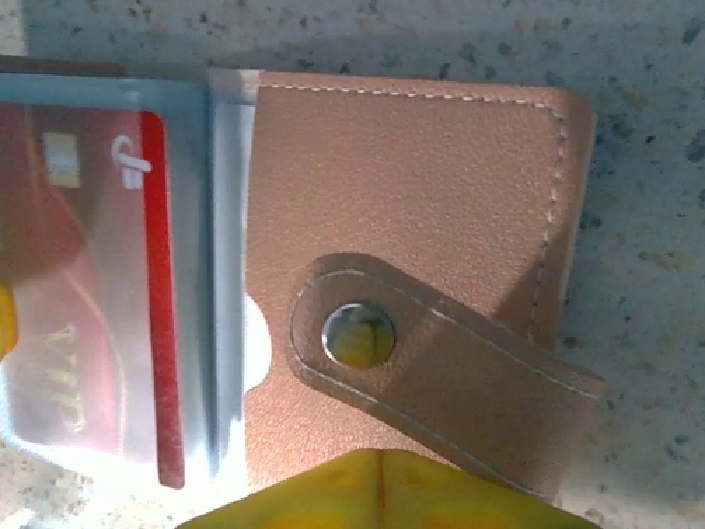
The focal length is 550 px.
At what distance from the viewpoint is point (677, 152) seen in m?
0.080

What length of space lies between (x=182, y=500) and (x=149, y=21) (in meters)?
0.124

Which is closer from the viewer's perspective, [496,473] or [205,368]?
[496,473]

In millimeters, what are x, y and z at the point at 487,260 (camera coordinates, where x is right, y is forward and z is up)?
(20, 80, 1)

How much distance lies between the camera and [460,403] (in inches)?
3.26

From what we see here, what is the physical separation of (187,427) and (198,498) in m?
0.041

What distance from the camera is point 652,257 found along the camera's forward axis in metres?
0.085

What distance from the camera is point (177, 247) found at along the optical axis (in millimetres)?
110

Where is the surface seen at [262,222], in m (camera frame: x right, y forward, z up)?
(-0.016, 0.098, 0.007)

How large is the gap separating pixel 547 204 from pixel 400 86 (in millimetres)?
29

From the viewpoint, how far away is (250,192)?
0.099 meters

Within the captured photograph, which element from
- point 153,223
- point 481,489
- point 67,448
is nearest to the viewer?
point 481,489

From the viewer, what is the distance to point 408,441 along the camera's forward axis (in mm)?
91

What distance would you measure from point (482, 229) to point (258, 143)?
0.139 ft

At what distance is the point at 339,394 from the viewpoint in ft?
0.314

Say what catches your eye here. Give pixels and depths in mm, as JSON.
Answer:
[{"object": "tan-brown leather card holder", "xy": [414, 198], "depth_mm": 84}]

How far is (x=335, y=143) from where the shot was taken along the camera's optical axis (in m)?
0.089
